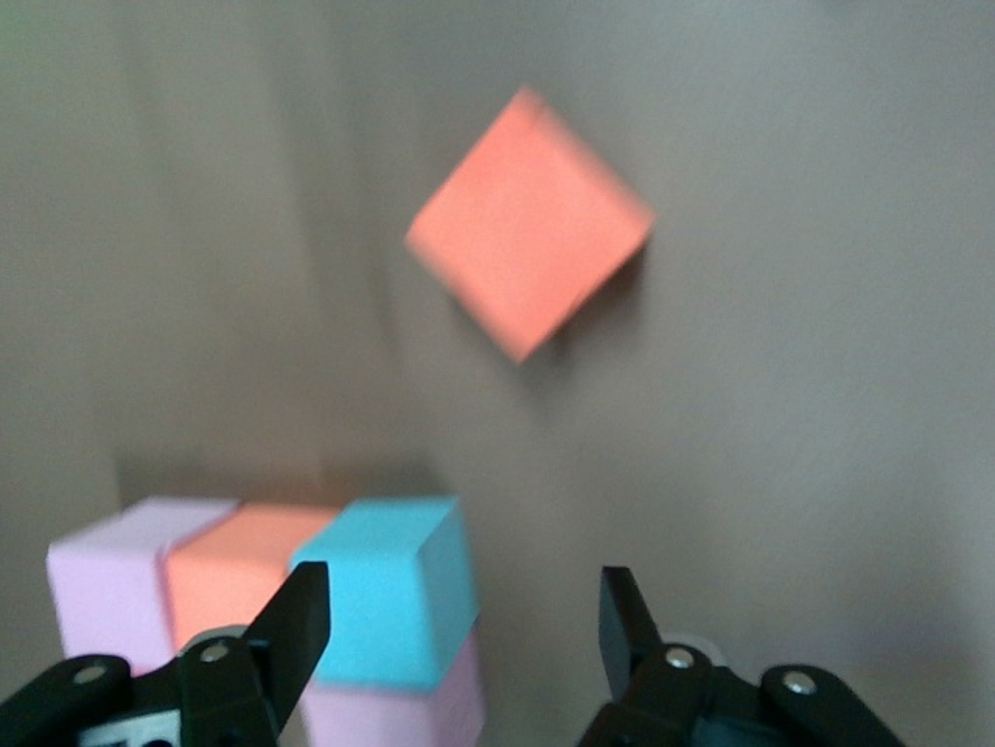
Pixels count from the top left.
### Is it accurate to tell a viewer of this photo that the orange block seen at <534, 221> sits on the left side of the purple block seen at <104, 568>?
no

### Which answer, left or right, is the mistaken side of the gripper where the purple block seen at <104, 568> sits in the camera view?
right

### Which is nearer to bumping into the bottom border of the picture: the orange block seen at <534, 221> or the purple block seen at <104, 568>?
the purple block

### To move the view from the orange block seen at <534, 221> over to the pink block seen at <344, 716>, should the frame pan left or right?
left

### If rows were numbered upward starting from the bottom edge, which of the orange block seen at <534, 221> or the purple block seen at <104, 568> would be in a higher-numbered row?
the orange block

